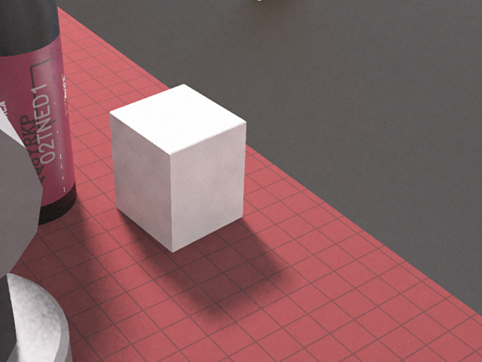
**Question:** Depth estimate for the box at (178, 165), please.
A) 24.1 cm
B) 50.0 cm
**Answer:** B)

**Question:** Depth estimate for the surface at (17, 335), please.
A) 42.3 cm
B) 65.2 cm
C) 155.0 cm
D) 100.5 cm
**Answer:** A)

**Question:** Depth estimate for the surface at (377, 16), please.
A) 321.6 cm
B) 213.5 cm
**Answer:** A)

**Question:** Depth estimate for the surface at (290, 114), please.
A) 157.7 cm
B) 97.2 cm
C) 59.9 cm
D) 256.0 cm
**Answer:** D)

